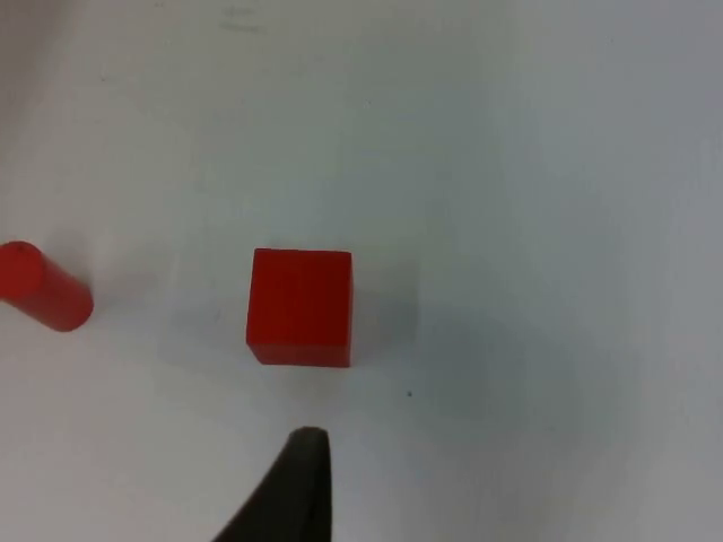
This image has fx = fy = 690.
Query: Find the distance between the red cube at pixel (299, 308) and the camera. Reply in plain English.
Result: I'd estimate 323 mm.
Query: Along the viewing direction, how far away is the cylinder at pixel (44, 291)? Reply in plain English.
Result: Its depth is about 326 mm.
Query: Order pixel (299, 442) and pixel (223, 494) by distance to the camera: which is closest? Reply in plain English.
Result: Going with pixel (299, 442).
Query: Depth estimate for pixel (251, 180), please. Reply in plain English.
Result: 404 mm or so.
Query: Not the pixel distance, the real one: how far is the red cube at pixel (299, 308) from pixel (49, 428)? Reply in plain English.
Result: I'd say 149 mm.
